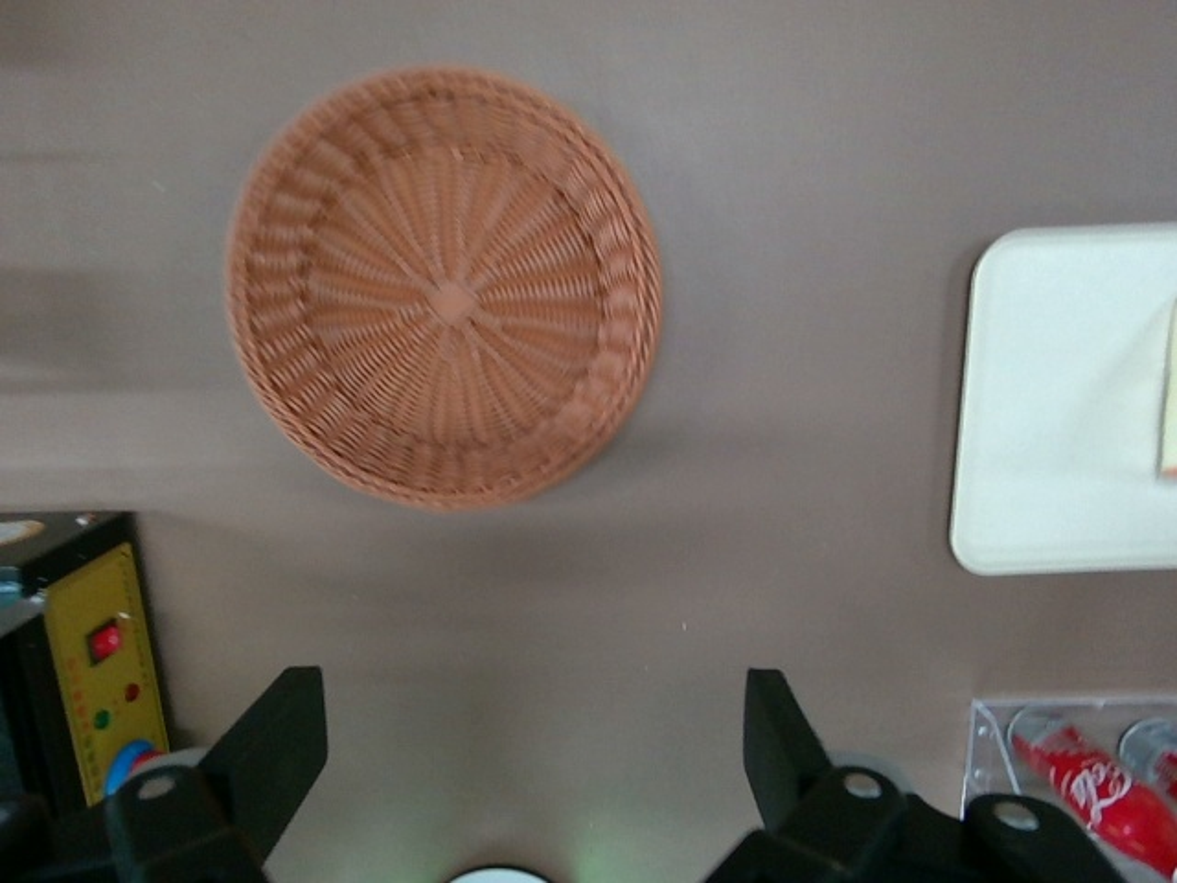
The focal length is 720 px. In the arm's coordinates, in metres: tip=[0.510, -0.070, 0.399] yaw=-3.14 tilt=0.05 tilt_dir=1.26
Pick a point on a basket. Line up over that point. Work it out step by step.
Basket: pixel (447, 287)
Spot straight below the gripper: (581, 417)
Gap right in the image: about -0.097 m
Gap up in the image: about 0.093 m
Image right, in the arm's axes = (cos(yaw), sin(yaw)) = (cos(-3.14), sin(-3.14)) = (-1.000, -0.002)
Image up, in the arm's axes = (-sin(yaw), cos(yaw)) = (0.002, -1.000)
Move = gap right * image right + gap up * image up = -0.097 * (-1.000, -0.002) + 0.093 * (0.002, -1.000) = (0.097, -0.093) m
New position = tip + move = (0.510, -0.070) + (0.097, -0.093) = (0.607, -0.163) m
Distance to move = sqrt(0.097^2 + (-0.093)^2) = 0.134 m
Lined up to begin with (within 0.02 m)? 0.134 >= 0.02, so no
